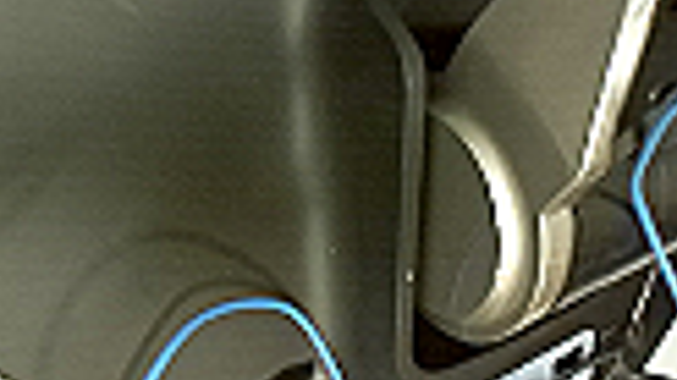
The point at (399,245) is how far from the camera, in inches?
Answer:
about 8.8 inches
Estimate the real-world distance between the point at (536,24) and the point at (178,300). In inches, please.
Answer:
about 7.0 inches
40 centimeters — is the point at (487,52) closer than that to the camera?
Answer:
yes
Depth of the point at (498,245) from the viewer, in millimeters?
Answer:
about 191 millimeters
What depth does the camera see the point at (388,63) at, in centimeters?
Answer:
about 20.1 centimeters
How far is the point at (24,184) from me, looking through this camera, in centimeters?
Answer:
about 17.9 centimeters
